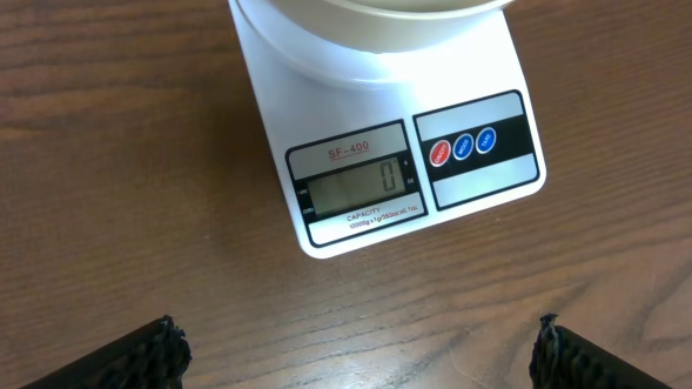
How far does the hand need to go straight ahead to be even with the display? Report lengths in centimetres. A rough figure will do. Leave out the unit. 12
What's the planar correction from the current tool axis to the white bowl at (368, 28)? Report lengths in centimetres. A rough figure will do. right 0; up 7
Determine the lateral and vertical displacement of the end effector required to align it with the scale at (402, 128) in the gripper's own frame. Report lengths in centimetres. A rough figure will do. right 2; up 2
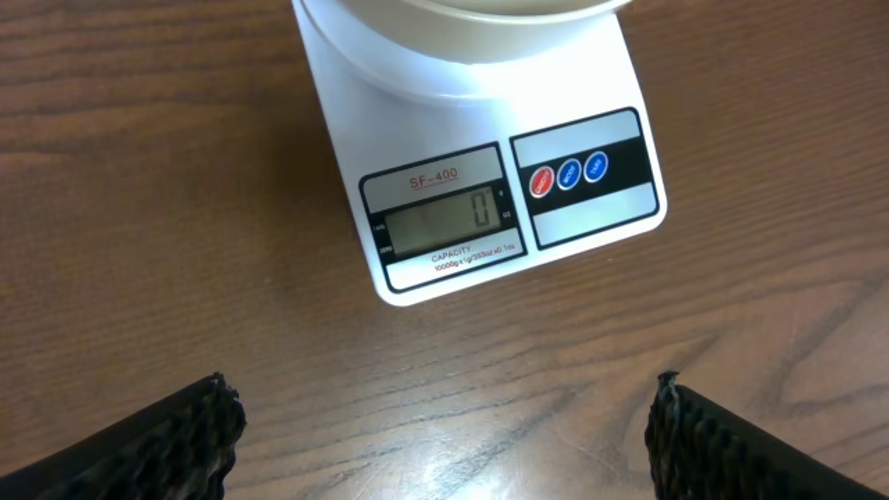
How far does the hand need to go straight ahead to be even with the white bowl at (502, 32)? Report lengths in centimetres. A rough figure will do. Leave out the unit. 8
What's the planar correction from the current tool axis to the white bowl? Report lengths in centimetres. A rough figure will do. right 2; up 7
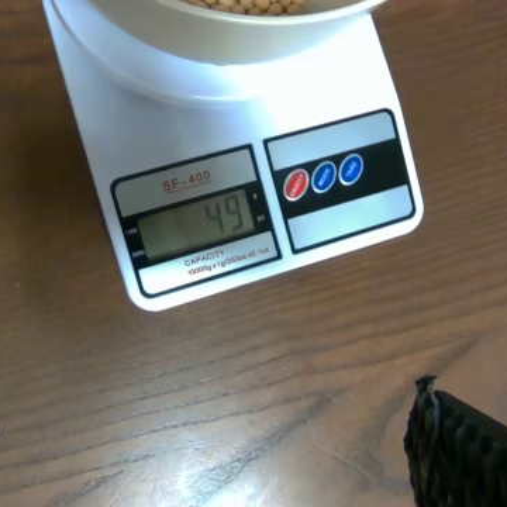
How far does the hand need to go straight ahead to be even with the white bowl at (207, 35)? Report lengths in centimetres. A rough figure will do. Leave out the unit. 9
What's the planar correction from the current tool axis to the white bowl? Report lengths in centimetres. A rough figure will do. right 0; up 7
